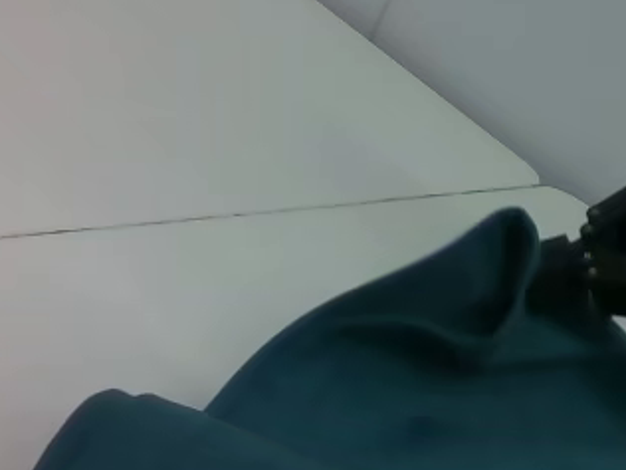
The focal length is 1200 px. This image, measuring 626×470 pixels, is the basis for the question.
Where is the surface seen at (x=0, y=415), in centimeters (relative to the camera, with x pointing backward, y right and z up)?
(-39.4, -9.8, -5.7)

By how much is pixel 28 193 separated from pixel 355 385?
16.4 centimetres

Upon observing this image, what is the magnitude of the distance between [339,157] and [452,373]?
0.254 metres

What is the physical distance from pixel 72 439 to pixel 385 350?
168 mm

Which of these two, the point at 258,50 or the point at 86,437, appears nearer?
the point at 86,437

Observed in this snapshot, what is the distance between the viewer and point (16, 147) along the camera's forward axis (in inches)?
21.78

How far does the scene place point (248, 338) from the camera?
19.71 inches

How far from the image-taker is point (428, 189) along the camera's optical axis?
74.9 cm

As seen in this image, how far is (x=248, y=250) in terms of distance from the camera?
569 millimetres

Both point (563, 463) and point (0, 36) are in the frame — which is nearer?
point (563, 463)

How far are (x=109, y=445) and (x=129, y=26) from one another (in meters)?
0.438

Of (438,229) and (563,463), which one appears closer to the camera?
(563,463)

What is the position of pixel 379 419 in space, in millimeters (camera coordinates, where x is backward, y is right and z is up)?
(-465, 26, -71)

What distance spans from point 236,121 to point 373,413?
0.910 feet

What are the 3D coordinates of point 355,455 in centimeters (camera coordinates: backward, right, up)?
(-44.3, 1.6, -8.1)

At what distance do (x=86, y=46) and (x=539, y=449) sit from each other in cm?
35.4

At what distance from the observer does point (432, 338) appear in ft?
1.611

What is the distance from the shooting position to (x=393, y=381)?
0.482m

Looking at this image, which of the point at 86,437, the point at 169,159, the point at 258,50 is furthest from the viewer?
the point at 258,50

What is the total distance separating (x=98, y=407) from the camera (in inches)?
14.25

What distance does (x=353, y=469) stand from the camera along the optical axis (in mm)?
436

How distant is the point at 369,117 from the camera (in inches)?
32.01

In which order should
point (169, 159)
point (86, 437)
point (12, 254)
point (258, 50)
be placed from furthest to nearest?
1. point (258, 50)
2. point (169, 159)
3. point (12, 254)
4. point (86, 437)
